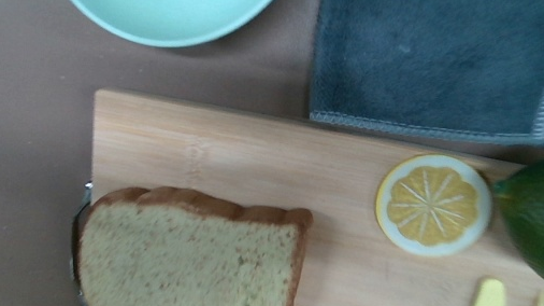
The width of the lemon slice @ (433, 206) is 6 cm.
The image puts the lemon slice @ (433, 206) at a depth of 23 cm.
